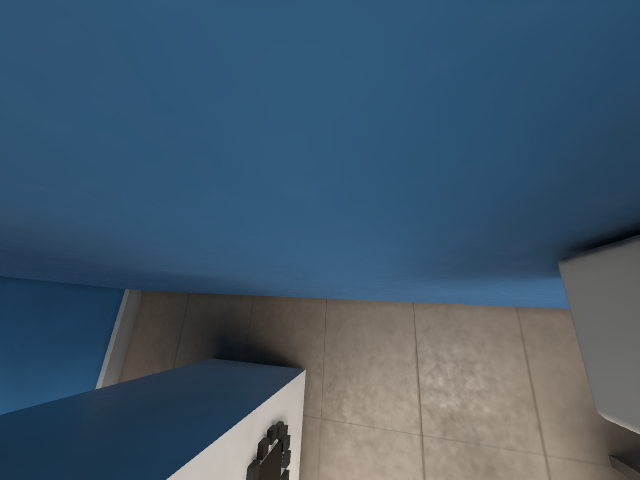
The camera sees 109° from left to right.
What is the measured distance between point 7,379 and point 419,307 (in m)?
2.527

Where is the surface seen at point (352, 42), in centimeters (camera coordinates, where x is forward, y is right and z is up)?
(8.5, 1.2, 7.3)

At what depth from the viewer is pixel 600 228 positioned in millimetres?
232

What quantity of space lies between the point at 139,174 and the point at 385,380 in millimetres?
1685

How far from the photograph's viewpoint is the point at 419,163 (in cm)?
14.9

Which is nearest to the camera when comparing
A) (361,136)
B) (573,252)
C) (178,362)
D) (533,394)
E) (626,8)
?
(626,8)

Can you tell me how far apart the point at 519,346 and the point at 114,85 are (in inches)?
75.77

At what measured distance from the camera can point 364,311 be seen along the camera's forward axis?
1.612 meters

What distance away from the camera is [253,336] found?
1.733 m

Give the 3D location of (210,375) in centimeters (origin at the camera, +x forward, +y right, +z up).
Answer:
(132.5, -63.1, -78.1)

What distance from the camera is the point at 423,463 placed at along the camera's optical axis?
1299 millimetres

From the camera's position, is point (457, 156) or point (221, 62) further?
point (457, 156)

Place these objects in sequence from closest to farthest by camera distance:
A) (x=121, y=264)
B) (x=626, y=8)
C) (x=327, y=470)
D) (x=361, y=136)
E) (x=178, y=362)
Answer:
(x=626, y=8) → (x=361, y=136) → (x=121, y=264) → (x=327, y=470) → (x=178, y=362)

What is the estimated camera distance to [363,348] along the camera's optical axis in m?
1.543

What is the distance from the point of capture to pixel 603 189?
0.166m

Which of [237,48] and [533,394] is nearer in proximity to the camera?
[237,48]

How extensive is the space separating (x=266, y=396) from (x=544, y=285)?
3.677 feet

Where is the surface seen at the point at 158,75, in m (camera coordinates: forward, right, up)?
(0.101, -0.071, 0.072)

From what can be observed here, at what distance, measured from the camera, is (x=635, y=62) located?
0.086 metres

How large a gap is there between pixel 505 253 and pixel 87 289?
2470mm

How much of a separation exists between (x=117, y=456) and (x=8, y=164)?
31.36 inches

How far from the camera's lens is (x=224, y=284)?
1054 mm
